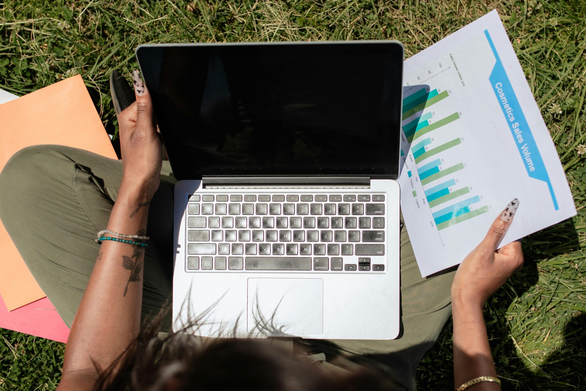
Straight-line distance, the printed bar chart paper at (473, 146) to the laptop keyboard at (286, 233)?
28.1 cm.

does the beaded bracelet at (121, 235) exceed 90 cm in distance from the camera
Nope.

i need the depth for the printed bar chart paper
56.2 cm.

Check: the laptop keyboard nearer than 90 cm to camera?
Yep.

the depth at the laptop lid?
50.3 cm.

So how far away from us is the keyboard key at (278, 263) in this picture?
56.1 cm.

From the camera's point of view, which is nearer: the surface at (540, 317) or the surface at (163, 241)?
The surface at (163, 241).

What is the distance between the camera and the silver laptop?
56.0 cm.

